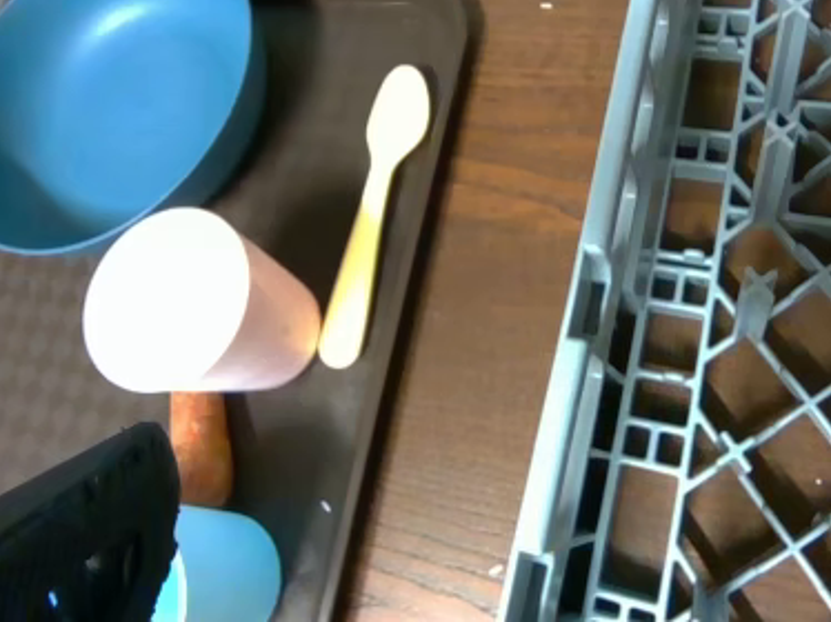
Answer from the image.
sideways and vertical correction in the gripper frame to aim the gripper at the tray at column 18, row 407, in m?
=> Left 0.274 m, down 0.185 m.
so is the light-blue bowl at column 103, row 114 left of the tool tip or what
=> Yes.
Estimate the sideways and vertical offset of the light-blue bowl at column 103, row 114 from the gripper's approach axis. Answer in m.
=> Left 0.261 m, down 0.055 m.
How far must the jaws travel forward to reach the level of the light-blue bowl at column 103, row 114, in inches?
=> Approx. 14.2 in.
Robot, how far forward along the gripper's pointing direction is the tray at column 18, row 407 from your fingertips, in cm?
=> Approx. 23.8 cm.
